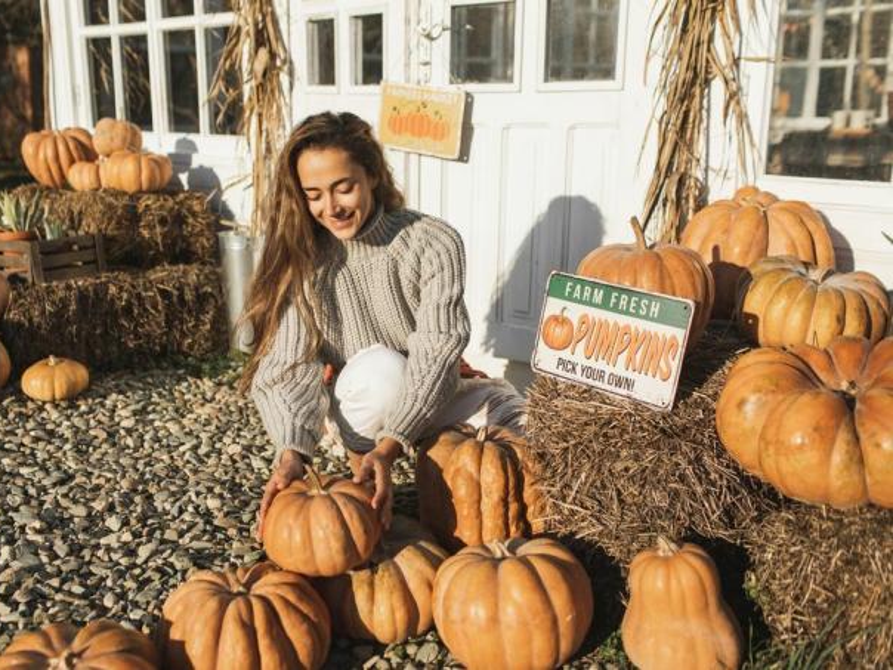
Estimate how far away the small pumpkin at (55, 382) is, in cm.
437.1
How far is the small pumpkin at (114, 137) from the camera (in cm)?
596.9
